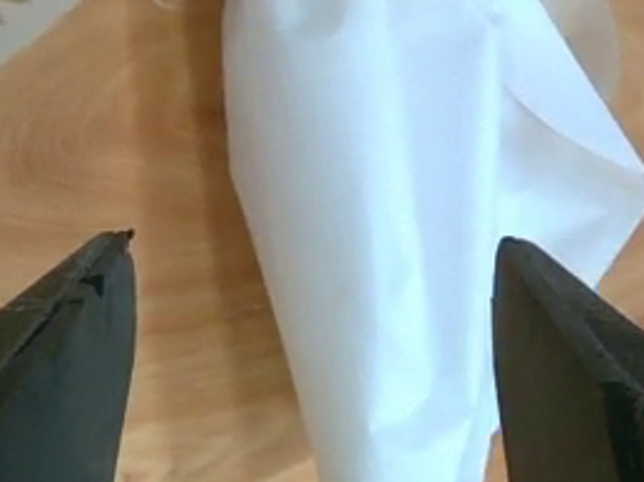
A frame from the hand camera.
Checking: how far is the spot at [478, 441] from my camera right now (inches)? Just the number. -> 10
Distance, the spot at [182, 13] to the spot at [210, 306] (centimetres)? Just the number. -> 8
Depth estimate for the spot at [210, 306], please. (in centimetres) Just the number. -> 28
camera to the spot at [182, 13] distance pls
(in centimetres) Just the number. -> 25
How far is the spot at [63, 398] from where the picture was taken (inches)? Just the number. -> 4
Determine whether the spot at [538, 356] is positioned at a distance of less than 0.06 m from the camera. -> No
